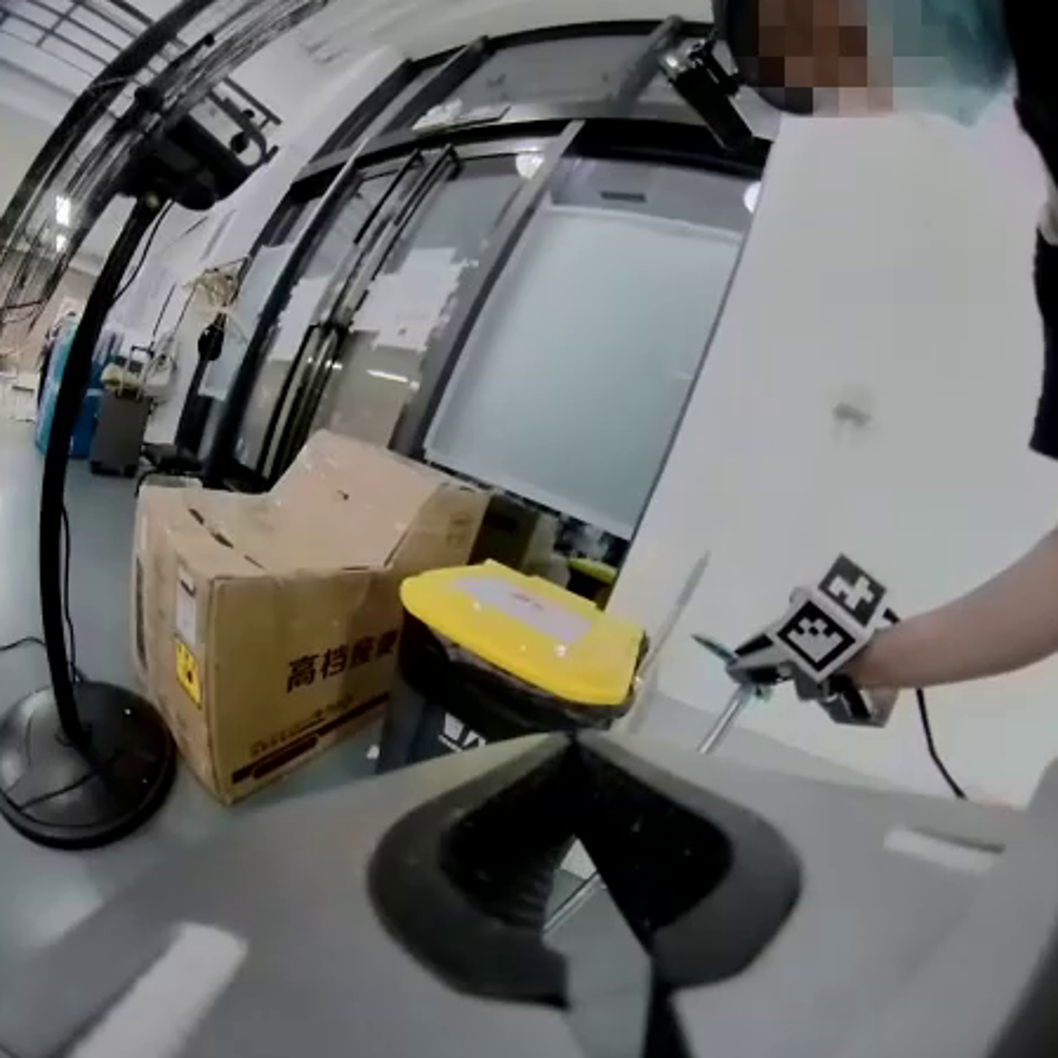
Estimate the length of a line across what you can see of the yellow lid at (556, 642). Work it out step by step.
Real size ≈ 36.3 cm
Edges: (423, 575), (632, 680)
Apparent size = √((632 − 423)² + (680 − 575)²) = 234 px
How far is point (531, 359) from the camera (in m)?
1.20
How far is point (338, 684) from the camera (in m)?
0.69
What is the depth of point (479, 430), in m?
1.27
